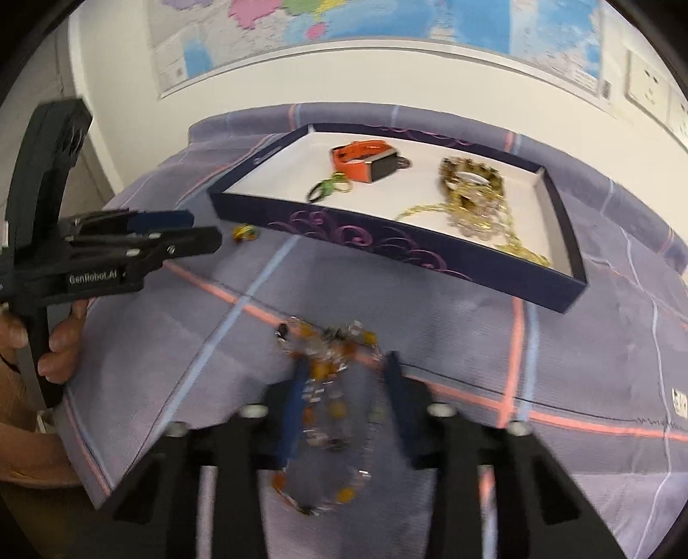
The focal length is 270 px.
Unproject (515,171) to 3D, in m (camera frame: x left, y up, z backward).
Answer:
(-0.190, 0.140, -0.224)

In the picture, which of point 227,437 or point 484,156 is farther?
point 484,156

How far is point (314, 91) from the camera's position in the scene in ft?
1.086

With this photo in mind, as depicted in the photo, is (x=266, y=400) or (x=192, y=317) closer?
(x=266, y=400)

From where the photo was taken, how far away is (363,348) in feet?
0.434

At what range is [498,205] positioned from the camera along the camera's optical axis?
17.4cm

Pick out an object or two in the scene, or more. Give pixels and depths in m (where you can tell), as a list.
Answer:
- dark blue tray [387, 245]: 0.162 m
- gold chain [486, 215]
- beaded amber necklace [327, 387]
- orange band [359, 159]
- small yellow-green trinket [245, 232]: 0.187 m

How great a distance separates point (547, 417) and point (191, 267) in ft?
0.830

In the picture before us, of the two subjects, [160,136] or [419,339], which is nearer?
[419,339]

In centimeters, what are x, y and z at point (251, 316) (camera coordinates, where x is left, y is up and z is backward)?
(5.5, -1.1, -14.9)

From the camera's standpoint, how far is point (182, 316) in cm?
15.1

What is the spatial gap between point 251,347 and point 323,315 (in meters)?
0.044

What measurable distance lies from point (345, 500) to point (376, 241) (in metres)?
0.144

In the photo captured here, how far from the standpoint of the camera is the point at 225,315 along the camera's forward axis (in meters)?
0.150

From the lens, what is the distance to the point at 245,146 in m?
0.329

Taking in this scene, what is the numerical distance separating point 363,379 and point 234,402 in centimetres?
6.7

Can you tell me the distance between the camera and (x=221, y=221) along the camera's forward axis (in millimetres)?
212

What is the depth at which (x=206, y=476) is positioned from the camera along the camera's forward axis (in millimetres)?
92
